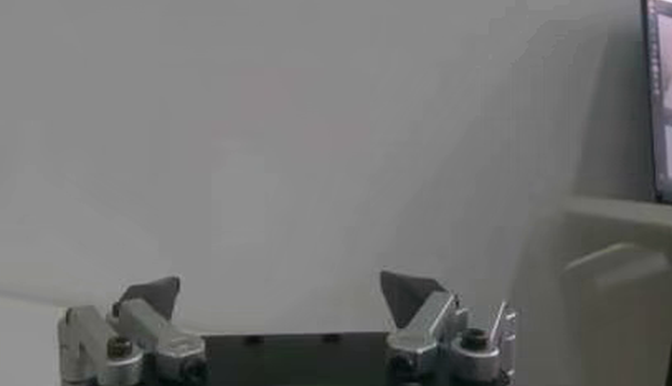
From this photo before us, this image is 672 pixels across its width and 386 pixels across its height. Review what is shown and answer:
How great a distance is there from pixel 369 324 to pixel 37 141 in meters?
0.39

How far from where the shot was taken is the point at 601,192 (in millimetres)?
653

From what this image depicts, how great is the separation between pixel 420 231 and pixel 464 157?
0.310 ft

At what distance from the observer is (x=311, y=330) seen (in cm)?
58.5

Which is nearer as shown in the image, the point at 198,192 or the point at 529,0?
the point at 198,192

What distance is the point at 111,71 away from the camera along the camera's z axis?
51.6 cm

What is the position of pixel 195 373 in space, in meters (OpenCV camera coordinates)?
(-0.039, 0.050, 0.150)

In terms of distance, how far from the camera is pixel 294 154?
1.858 ft

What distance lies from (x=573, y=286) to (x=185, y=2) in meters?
0.52

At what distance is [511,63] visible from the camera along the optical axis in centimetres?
61.7

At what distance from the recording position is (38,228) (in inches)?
20.20

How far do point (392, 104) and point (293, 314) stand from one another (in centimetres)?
24.5

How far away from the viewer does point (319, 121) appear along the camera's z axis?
57.0 cm

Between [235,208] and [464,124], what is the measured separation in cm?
26.4

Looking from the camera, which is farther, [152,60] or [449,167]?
[449,167]

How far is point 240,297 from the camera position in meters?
0.56

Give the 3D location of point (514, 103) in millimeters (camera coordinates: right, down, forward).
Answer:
(194, -100, 622)

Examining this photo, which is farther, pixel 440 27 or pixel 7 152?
pixel 440 27

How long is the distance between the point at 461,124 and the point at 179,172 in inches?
12.08

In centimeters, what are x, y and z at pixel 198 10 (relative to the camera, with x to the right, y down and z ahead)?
(-13.9, -18.5, 53.1)

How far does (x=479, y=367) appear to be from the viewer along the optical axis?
0.16 metres
